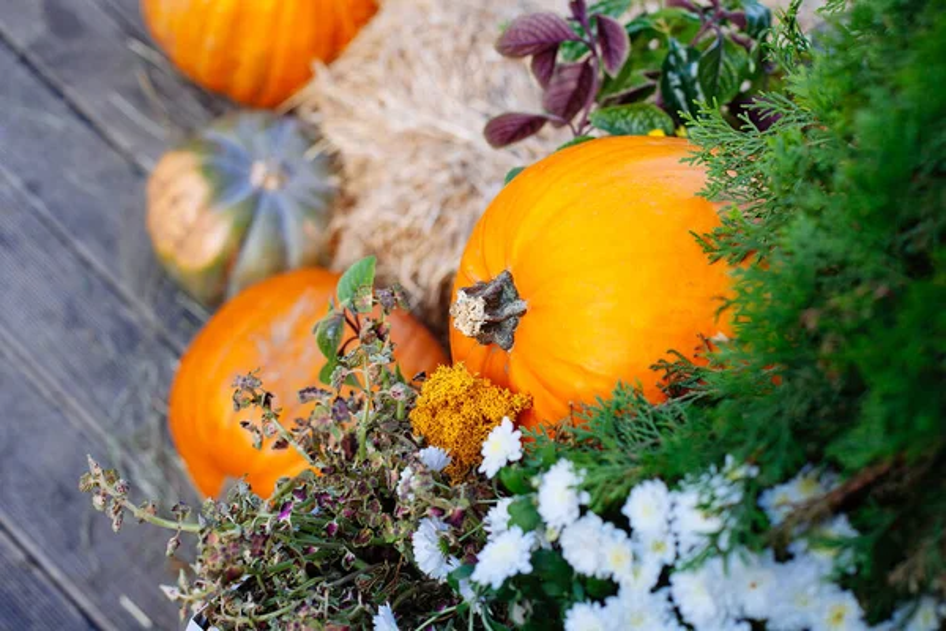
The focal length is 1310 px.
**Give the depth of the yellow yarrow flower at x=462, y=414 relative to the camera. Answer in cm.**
99.2 cm

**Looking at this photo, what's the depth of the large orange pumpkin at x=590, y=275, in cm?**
98.5 cm

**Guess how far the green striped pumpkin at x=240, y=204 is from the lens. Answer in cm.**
152.1 cm

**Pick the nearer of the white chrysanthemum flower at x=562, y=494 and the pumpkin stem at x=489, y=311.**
the white chrysanthemum flower

